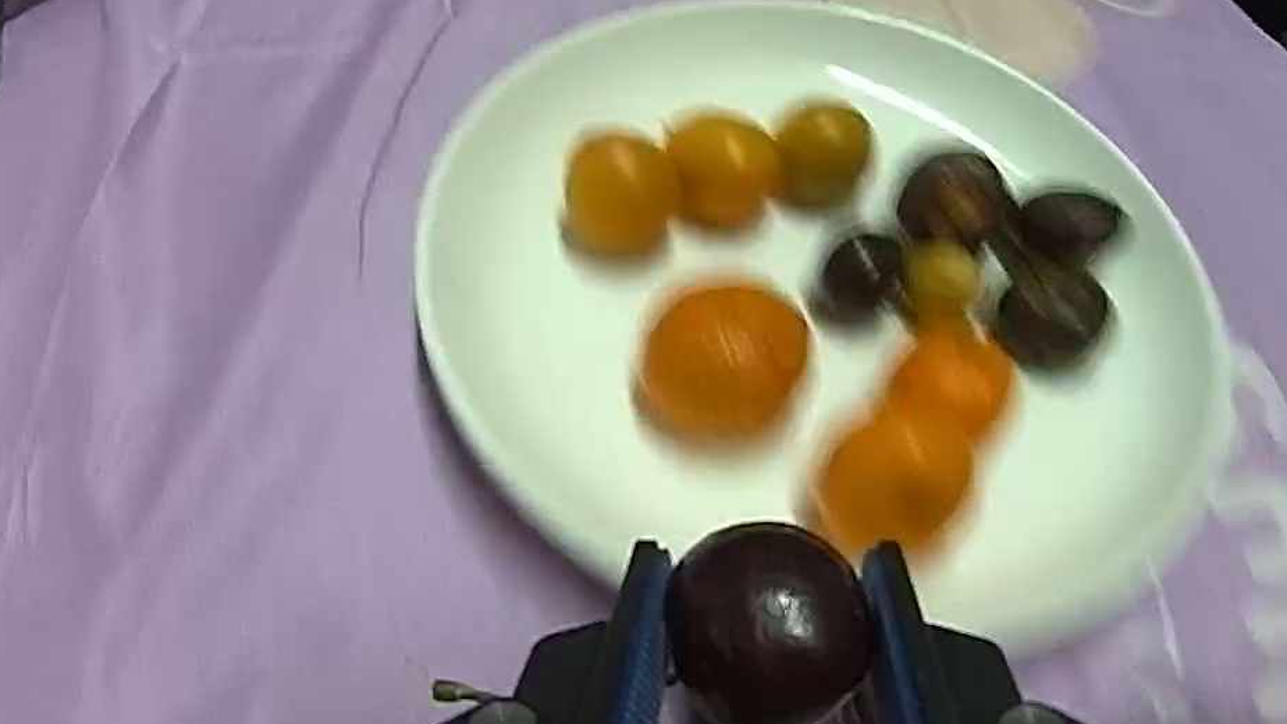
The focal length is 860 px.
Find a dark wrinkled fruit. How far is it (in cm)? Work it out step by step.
Pixel: (952, 201)
Endpoints: (950, 238), (963, 152)
Apparent span = √((963 − 950)² + (238 − 152)²) = 87 px
Actual span ≈ 2.9 cm
Depth = focal length × actual span ÷ apparent span = 860 × 2.9 ÷ 87 = 28.7 cm
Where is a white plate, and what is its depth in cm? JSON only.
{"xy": [1098, 464], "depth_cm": 24.8}
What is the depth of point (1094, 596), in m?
0.19
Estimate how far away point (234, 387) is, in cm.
21.8
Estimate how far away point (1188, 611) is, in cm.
23.1
